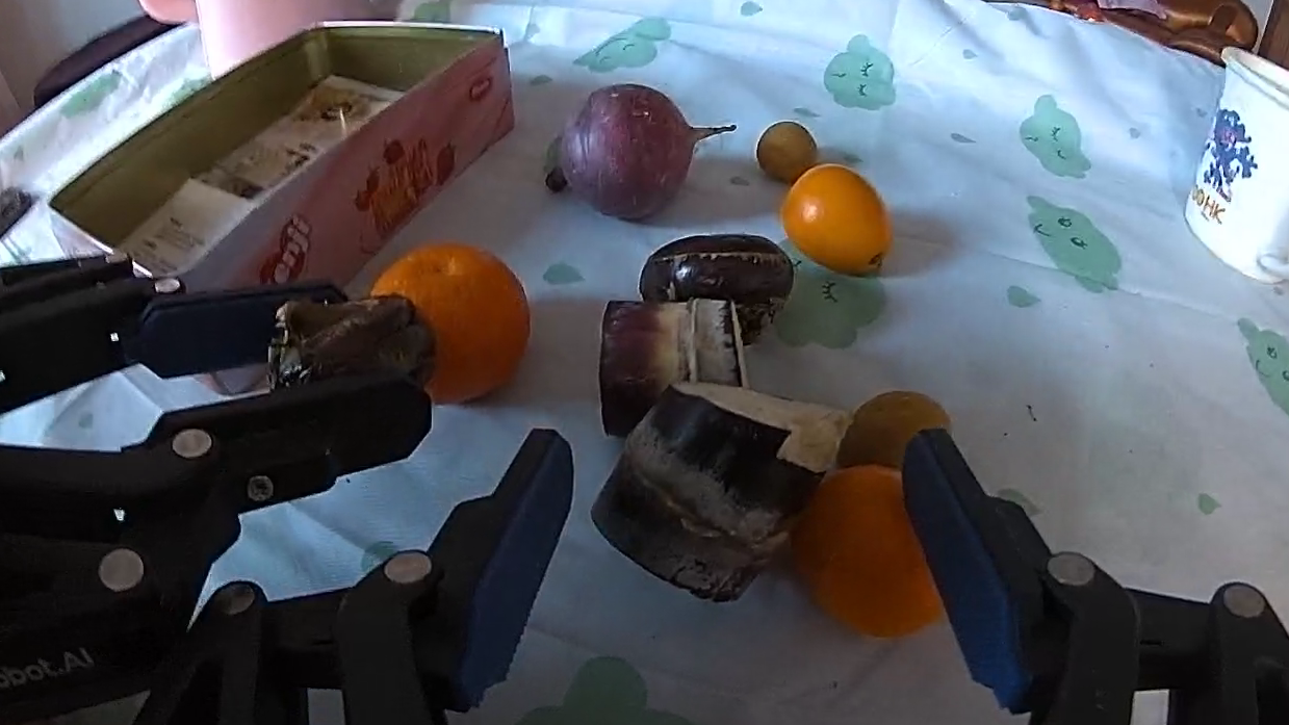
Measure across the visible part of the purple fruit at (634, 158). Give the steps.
Actual span: about 4.8 cm
Edge pixels: (609, 214), (665, 94)
Span in the image = sqrt((665 - 609)^2 + (214 - 94)^2) = 132 px
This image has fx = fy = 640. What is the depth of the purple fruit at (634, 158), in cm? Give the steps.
Depth = focal length * actual span / span in the image = 640 * 4.8 / 132 = 23.3 cm
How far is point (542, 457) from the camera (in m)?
0.103
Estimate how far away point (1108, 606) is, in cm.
6.2
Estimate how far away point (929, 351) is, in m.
0.195
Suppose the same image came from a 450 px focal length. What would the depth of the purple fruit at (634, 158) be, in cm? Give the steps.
Depth = focal length * actual span / span in the image = 450 * 4.8 / 132 = 16.4 cm
